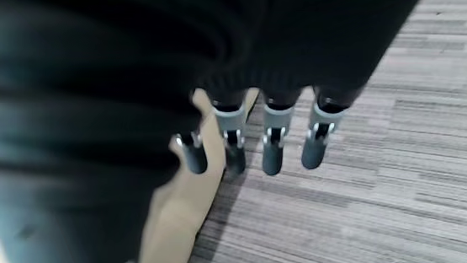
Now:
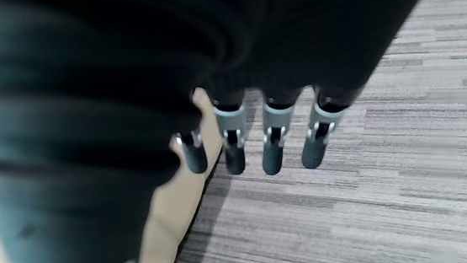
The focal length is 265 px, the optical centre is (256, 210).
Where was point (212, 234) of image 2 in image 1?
[227, 223]
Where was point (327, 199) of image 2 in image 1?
[342, 197]
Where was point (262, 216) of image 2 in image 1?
[276, 208]
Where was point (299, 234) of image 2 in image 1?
[310, 231]
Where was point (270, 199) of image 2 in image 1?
[285, 192]
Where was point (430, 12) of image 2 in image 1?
out of view
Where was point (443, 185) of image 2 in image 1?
[460, 193]
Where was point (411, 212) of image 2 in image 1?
[422, 218]
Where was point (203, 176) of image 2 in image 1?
[221, 165]
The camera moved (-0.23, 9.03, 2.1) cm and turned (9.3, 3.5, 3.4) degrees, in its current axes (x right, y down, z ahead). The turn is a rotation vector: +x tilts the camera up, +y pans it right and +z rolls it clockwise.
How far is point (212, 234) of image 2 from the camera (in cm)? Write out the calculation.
In image 1: (227, 223)
Lens distortion: small
Without the rotation = (227, 223) rotated by (-9.3, -3.5, -3.4) degrees = (212, 269)
Parallax in y = 269 - 234 = 35 px
Pixels from centre = 269 - 210 = 59 px
Depth = (focal length · move down - pixels from centre · move ahead) / parallax = (265 · 9.03 - 59 · 2.1) / 35 = (2392.95 - 123.9) / 35 = 2269.05 / 35 = 64.8 cm
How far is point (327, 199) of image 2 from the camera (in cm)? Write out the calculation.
In image 1: (342, 197)
Lens distortion: small
Without the rotation = (342, 197) rotated by (-9.3, -3.5, -3.4) degrees = (325, 235)
Parallax in y = 235 - 199 = 36 px
Pixels from centre = 235 - 210 = 25 px
Depth = (focal length · move down - pixels from centre · move ahead) / parallax = (265 · 9.03 - 25 · 2.1) / 36 = (2392.95 - 52.5) / 36 = 2340.45 / 36 = 65.0 cm
